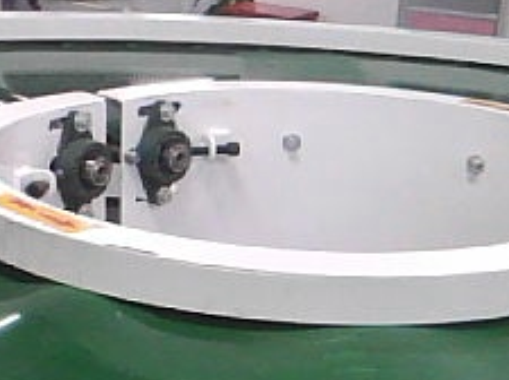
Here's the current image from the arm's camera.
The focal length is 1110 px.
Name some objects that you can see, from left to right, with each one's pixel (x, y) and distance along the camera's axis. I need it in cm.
black metal valve: [82, 166]; 100.4 cm
black metal valve: [164, 152]; 108.6 cm

